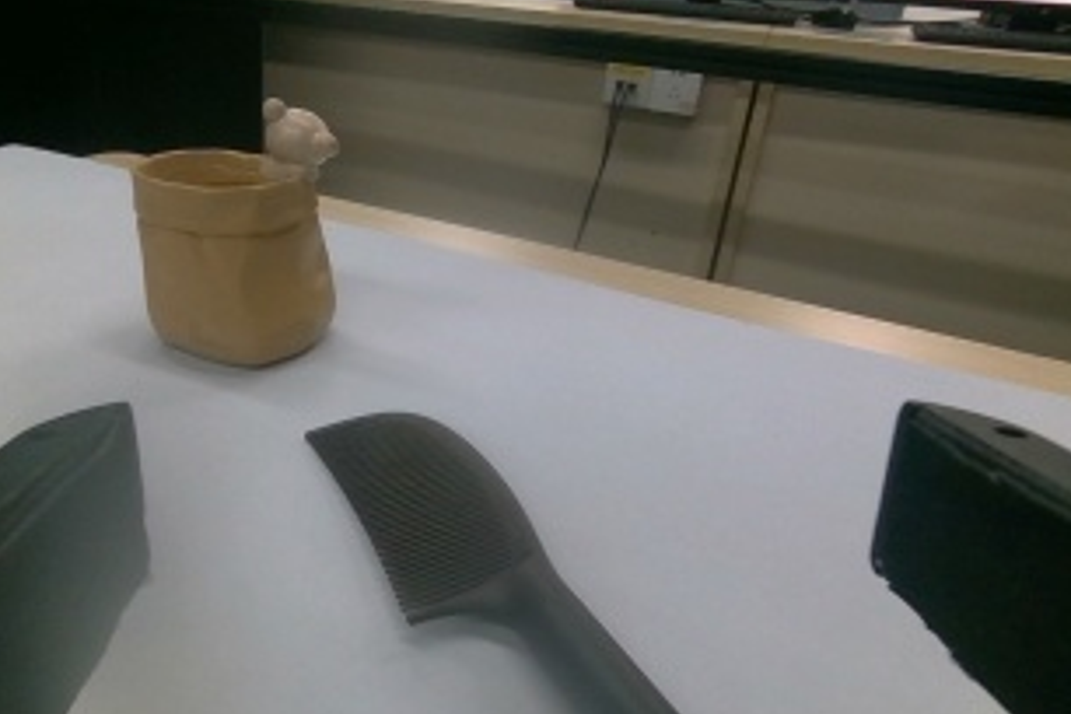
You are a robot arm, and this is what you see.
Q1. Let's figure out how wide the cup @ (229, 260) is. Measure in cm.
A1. I'd estimate 7.5 cm.

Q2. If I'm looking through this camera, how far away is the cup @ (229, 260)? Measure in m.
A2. 0.305 m.

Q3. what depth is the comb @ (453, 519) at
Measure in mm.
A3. Around 239 mm.

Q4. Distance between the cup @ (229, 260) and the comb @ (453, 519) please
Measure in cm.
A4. Straight line: 14.4 cm.

